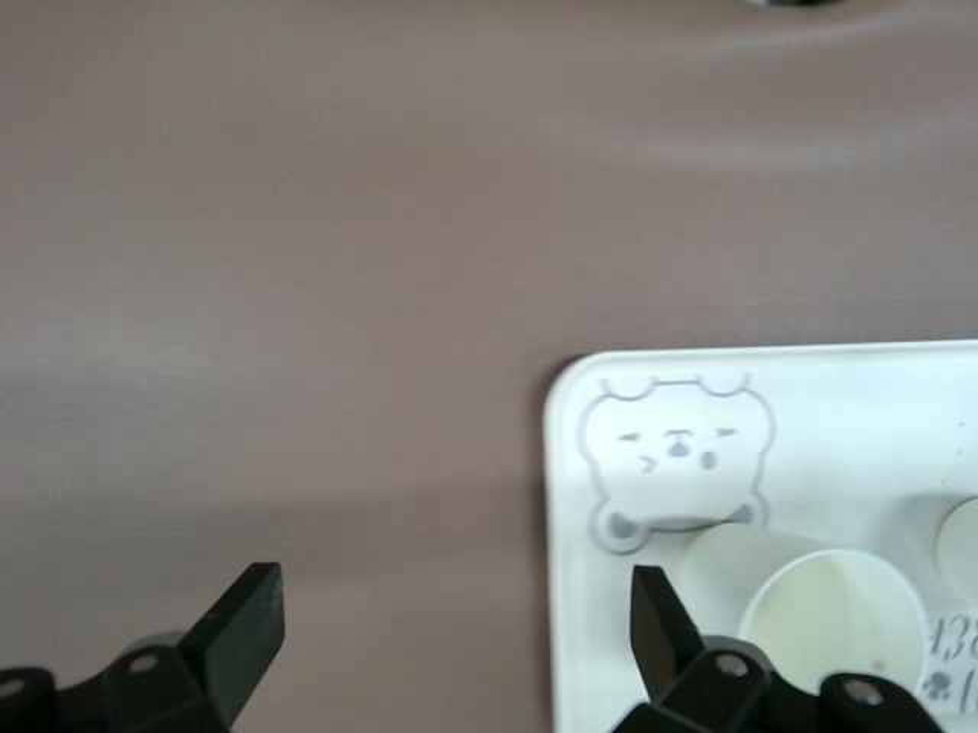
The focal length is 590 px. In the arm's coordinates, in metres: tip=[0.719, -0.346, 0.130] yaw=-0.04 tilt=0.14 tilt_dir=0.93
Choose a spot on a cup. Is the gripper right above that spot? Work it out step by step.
Cup: pixel (955, 548)
Spot straight below the gripper: (452, 506)
Offset right in the picture: about 0.254 m
Offset up in the picture: about -0.028 m
Picture right, in the arm's axes = (cos(yaw), sin(yaw)) = (cos(-0.04), sin(-0.04)) = (0.999, -0.040)
Picture up, in the arm's axes = (-sin(yaw), cos(yaw)) = (0.040, 0.999)
Move = offset right * picture right + offset up * picture up = 0.254 * (0.999, -0.040) + (-0.028) * (0.040, 0.999) = (0.253, -0.038) m
New position = tip + move = (0.719, -0.346) + (0.253, -0.038) = (0.972, -0.384) m
Distance to move = sqrt(0.253^2 + (-0.038)^2) = 0.256 m
Lined up (within 0.02 m)? 0.256 >= 0.02, so no
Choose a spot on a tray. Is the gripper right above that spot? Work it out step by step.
Tray: pixel (833, 443)
Spot straight below the gripper: (452, 506)
Offset right in the picture: about 0.198 m
Offset up in the picture: about 0.026 m
Picture right, in the arm's axes = (cos(yaw), sin(yaw)) = (cos(-0.04), sin(-0.04)) = (0.999, -0.040)
Picture up, in the arm's axes = (-sin(yaw), cos(yaw)) = (0.040, 0.999)
Move = offset right * picture right + offset up * picture up = 0.198 * (0.999, -0.040) + 0.026 * (0.040, 0.999) = (0.199, 0.018) m
New position = tip + move = (0.719, -0.346) + (0.199, 0.018) = (0.918, -0.328) m
Distance to move = sqrt(0.199^2 + 0.018^2) = 0.200 m
Lined up (within 0.02 m)? 0.200 >= 0.02, so no
